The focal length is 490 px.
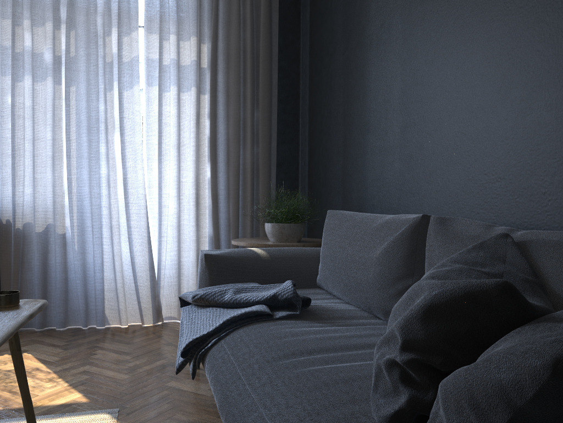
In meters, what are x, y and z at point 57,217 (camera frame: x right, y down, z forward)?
(-1.45, -0.01, 3.15)

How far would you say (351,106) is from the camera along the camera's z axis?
2855 mm

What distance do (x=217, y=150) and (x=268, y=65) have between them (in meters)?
0.72

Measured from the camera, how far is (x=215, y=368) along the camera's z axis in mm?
1468

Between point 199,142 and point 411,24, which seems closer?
point 411,24

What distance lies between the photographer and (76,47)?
318 cm

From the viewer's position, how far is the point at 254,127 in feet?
11.6

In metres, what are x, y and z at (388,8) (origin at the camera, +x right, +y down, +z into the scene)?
(0.53, -1.05, 2.42)

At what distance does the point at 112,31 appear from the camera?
3266mm

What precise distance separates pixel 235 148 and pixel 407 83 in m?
1.51

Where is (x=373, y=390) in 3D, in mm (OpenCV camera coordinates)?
(177, 330, 940)

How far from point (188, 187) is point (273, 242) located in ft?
3.04

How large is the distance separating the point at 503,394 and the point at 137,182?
9.91 feet

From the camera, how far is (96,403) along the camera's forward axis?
6.54 feet

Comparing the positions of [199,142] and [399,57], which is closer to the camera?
[399,57]

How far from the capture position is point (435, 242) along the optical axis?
1390 mm

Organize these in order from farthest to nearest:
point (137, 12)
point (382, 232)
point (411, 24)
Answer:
1. point (137, 12)
2. point (411, 24)
3. point (382, 232)

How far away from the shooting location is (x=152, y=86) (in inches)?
131

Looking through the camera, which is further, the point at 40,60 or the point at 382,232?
the point at 40,60

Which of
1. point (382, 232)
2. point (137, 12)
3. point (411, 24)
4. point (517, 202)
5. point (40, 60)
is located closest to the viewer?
point (517, 202)

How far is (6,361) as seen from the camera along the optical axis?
2514 millimetres

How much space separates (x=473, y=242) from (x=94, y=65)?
2.78 metres

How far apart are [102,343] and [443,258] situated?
7.33 ft
